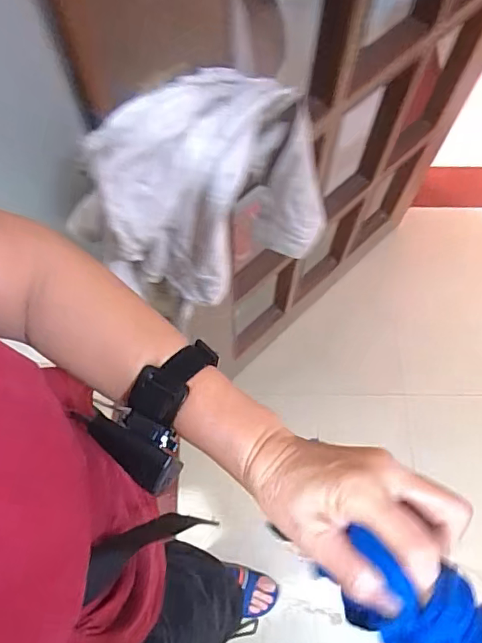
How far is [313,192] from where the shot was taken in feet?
1.79

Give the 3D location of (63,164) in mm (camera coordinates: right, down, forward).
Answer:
(-200, -177, 572)

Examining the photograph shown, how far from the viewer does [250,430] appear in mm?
343

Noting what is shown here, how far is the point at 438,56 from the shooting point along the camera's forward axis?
910 mm

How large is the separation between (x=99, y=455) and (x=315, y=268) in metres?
0.99

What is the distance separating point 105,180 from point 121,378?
0.15 meters

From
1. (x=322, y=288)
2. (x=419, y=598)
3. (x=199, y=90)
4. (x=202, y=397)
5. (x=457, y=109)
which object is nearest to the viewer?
(x=419, y=598)

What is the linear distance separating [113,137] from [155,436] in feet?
0.73

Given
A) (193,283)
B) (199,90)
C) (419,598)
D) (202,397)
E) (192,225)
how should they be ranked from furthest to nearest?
(193,283) > (192,225) > (199,90) > (202,397) > (419,598)

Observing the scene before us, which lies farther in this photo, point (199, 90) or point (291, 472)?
point (199, 90)

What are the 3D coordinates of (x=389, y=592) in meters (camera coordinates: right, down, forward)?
(0.074, 0.136, 0.254)

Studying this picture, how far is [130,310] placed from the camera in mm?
349

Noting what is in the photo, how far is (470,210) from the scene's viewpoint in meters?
1.53

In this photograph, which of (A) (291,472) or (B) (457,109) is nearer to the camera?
(A) (291,472)

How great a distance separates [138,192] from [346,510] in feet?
0.90

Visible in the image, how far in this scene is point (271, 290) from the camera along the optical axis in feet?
3.85

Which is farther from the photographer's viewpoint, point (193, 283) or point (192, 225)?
point (193, 283)

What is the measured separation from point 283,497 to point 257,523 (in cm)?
99.3

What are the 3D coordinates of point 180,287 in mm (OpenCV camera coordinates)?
(-69, -38, 577)

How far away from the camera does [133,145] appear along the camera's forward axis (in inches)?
14.60

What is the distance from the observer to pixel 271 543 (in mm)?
1207

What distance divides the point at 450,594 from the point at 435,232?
1381 mm

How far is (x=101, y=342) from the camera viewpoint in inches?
13.34
